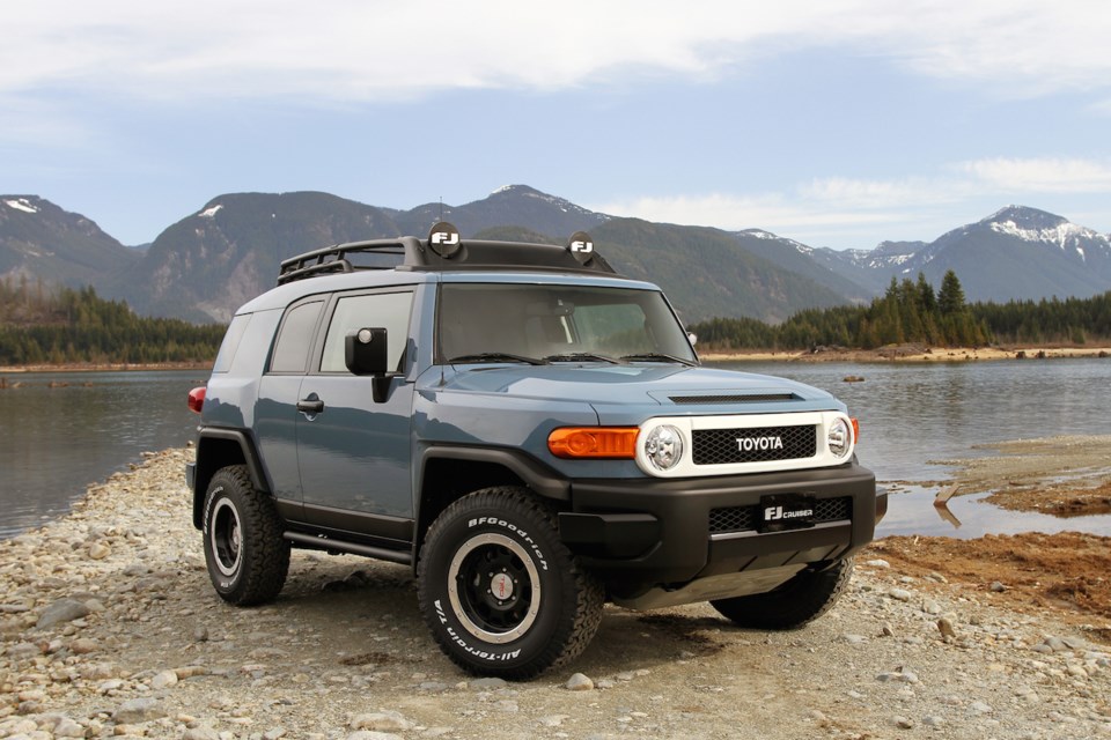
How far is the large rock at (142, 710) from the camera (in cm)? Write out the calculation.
Edge pixels: (111, 718), (163, 707)
True size ~ 27.2 cm
Apparent size = sqrt((163 - 111)**2 + (718 - 707)**2) = 53 px
Focal length ~ 1080 px
Distance from the camera = focal length * true size / apparent size = 1080 * 27.2 / 53 = 554.3 cm
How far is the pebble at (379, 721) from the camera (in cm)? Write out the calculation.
Edge pixels: (348, 723), (411, 723)
True size ~ 30.6 cm
Apparent size = 411 - 348 = 63 px
Distance from the camera = focal length * true size / apparent size = 1080 * 30.6 / 63 = 524.6 cm
